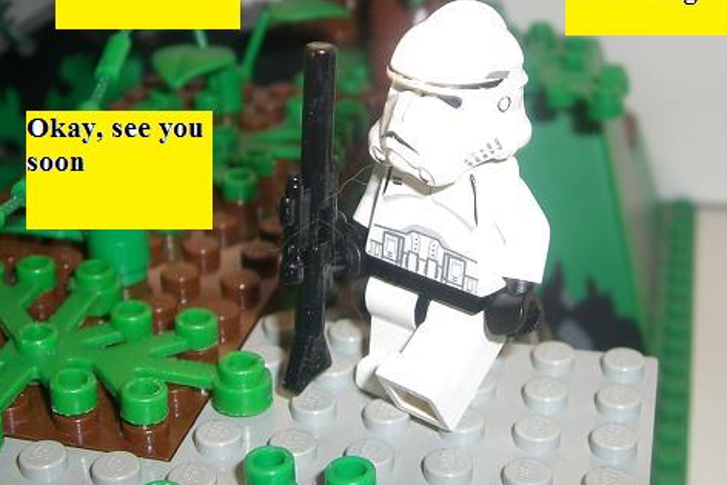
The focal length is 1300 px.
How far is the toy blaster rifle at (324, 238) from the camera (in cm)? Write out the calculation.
Edges: (320, 42), (318, 375)
Actual span ≈ 3.5 cm
Span in the image = √((320 − 318)² + (375 − 42)²) = 333 px
Depth = focal length × actual span ÷ span in the image = 1300 × 3.5 ÷ 333 = 13.7 cm
